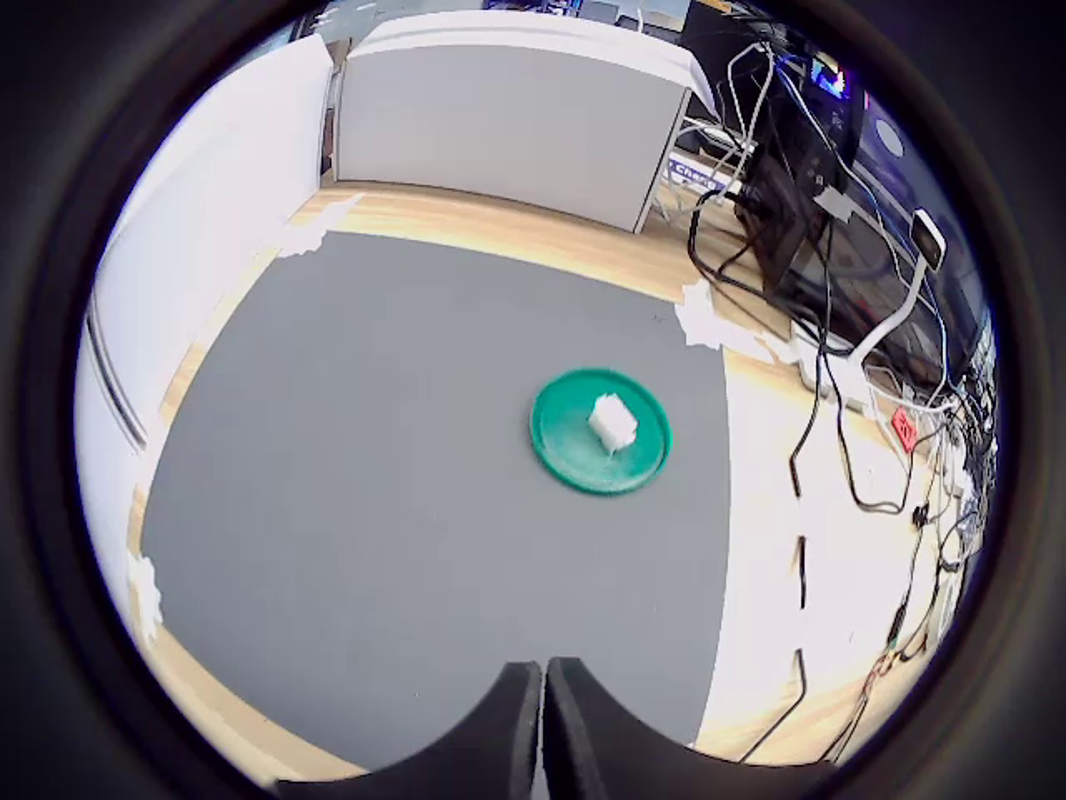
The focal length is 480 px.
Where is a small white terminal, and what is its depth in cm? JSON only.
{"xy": [612, 422], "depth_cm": 27.1}
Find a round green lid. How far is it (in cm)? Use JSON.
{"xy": [570, 452], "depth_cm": 27.1}
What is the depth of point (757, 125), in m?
0.372
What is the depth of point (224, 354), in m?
0.269
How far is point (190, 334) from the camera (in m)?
0.261
